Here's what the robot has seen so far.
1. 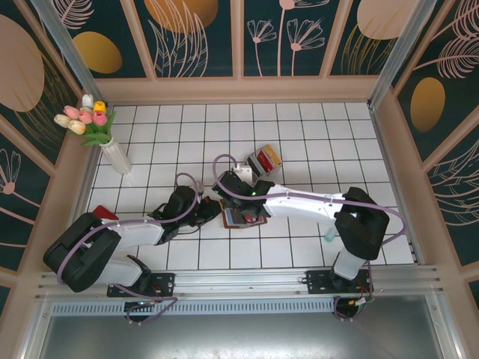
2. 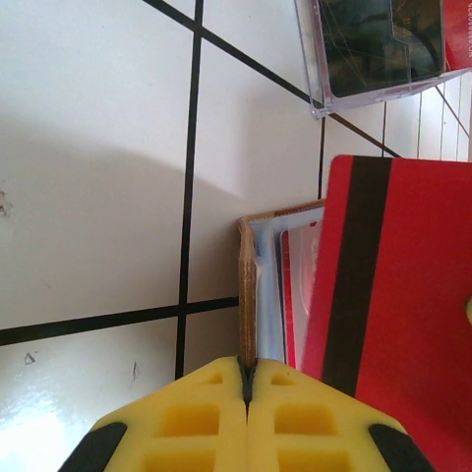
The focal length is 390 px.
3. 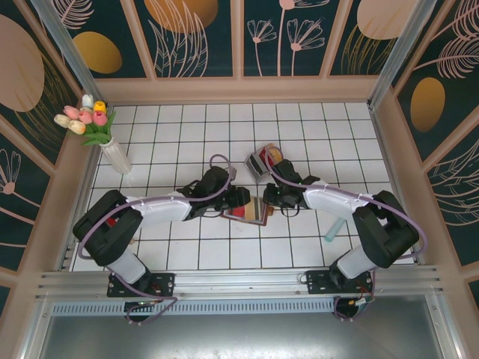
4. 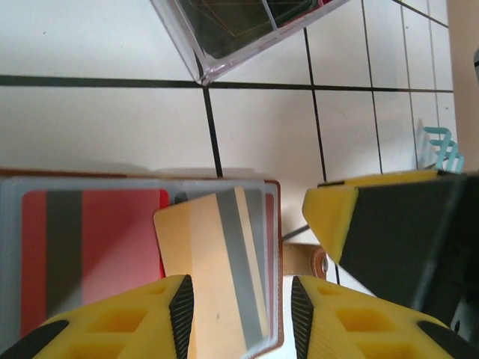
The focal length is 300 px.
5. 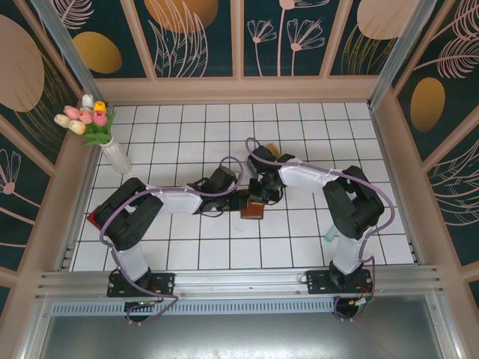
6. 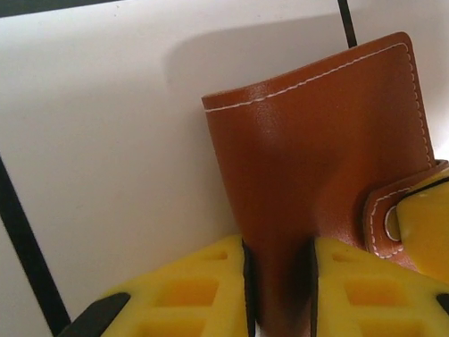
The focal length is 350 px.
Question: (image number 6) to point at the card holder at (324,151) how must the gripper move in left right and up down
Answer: right 11 mm; up 26 mm

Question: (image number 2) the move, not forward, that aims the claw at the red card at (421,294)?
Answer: right 47 mm; up 12 mm

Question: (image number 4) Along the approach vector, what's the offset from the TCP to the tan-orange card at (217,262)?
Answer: 42 mm

